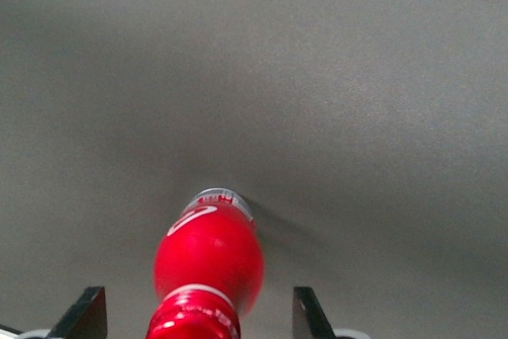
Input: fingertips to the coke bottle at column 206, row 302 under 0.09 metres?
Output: Yes
